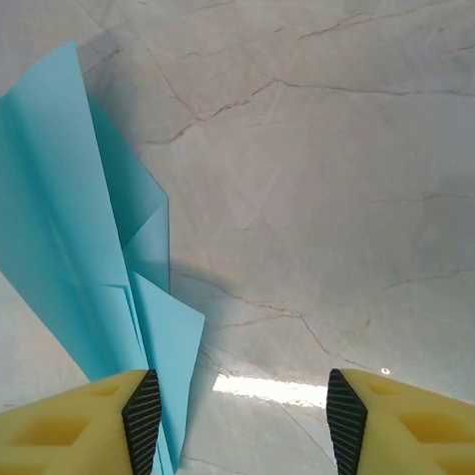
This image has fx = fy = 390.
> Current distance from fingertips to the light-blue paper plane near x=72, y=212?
119 millimeters
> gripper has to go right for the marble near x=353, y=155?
yep
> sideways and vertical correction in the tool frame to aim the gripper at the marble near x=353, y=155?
37 millimeters right, then 41 millimeters up
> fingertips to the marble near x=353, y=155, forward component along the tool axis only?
62 millimeters
